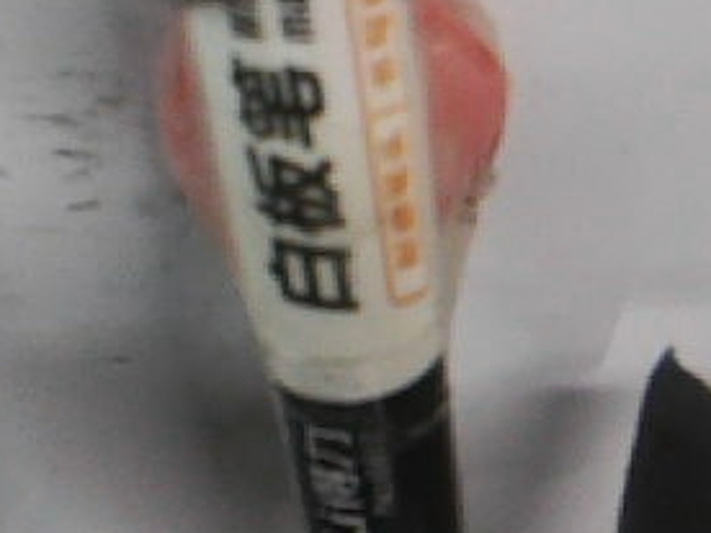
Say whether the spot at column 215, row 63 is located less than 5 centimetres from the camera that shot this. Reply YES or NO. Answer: NO
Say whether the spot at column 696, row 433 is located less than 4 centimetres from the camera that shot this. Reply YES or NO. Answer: NO
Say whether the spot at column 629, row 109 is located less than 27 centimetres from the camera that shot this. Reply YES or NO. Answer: YES
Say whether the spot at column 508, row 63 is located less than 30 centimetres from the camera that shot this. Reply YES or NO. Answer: YES
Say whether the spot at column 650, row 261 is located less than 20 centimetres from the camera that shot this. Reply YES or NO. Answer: YES
